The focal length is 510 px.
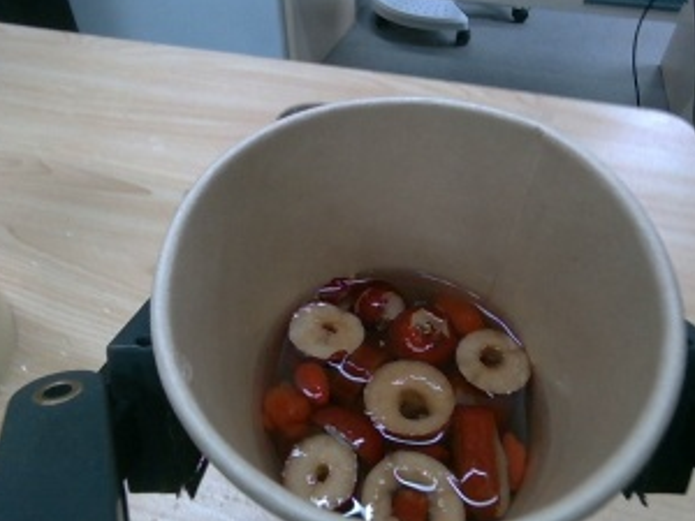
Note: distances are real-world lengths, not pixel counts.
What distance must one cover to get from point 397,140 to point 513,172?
23mm

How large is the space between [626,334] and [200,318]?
0.213ft

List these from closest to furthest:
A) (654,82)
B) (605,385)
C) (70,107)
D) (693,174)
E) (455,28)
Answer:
(605,385), (693,174), (70,107), (654,82), (455,28)

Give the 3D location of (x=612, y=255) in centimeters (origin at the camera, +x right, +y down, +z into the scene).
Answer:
(4.2, -0.1, 7.9)

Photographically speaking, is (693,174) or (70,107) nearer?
(693,174)

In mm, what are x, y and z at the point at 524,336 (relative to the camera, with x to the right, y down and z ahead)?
(38, 16, 107)

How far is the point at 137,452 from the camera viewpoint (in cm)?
7.5

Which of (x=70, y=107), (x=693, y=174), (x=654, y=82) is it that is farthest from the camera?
(x=654, y=82)

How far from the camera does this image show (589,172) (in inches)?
3.22

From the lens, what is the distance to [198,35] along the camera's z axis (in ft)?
5.131

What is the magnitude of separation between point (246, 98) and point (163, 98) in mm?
62

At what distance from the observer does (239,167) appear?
0.085 metres

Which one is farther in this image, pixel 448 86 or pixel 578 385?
pixel 448 86

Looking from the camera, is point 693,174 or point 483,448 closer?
point 483,448

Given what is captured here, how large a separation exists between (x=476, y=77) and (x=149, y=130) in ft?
4.885

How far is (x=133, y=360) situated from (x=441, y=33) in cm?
201.7

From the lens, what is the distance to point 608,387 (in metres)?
0.076

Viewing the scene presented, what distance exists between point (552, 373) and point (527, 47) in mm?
1940

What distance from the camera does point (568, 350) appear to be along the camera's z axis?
90 millimetres

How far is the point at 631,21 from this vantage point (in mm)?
1885

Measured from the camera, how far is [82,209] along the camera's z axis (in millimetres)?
281

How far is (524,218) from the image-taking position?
0.096 meters

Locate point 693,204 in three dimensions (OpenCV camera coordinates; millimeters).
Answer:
(194, -31, 280)
